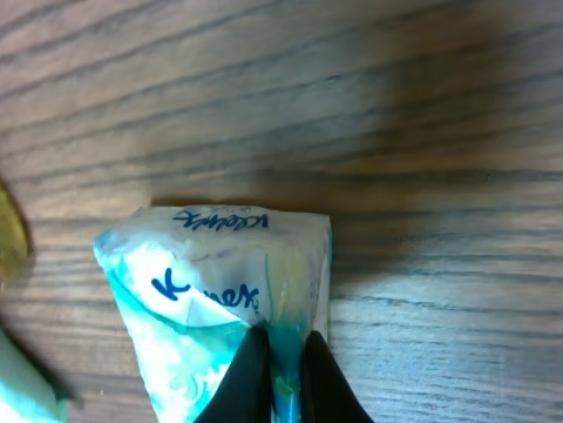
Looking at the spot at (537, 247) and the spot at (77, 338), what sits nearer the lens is the spot at (537, 247).
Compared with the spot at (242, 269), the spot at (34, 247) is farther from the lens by four centimetres.
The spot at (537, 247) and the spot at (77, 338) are fifteen centimetres apart.
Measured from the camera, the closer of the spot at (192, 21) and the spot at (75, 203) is the spot at (192, 21).
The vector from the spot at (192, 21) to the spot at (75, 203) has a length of six centimetres.
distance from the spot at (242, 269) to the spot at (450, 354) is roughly six centimetres
